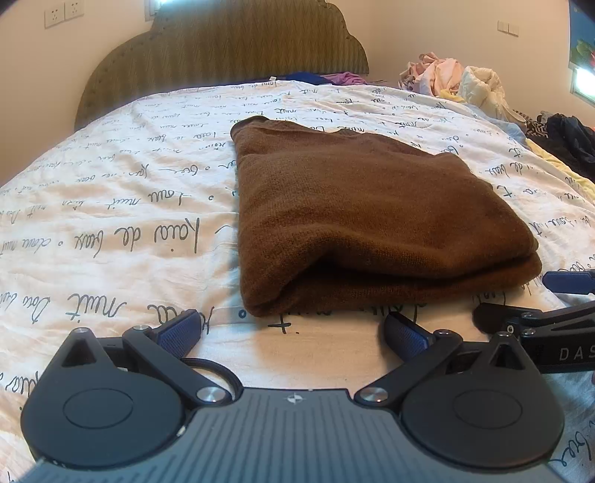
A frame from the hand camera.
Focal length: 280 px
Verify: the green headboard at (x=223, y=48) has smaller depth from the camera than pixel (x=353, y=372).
No
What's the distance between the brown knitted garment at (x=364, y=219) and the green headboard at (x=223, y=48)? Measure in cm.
135.4 cm
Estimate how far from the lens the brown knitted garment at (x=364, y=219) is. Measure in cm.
14.4 cm
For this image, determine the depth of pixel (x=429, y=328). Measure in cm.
13.8 cm
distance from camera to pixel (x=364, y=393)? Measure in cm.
6.2 cm
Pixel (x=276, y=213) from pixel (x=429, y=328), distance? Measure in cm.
10.5 cm
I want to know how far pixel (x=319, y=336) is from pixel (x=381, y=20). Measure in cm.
252.7 cm
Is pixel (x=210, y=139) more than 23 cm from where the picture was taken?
Yes
